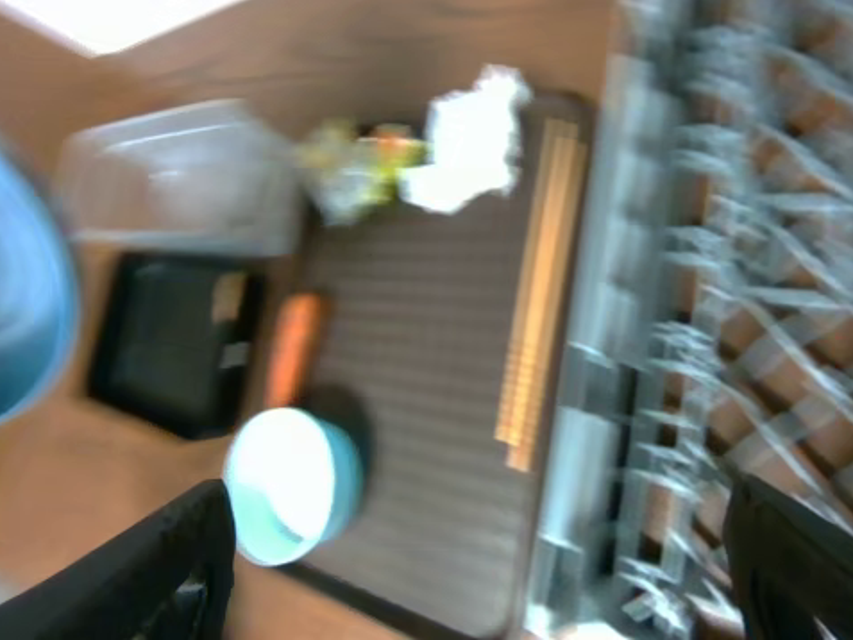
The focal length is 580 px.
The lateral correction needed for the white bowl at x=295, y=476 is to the left.
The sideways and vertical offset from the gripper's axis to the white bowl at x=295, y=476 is 16.5 centimetres left and 26.0 centimetres down.
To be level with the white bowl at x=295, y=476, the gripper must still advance 32.1 centimetres.
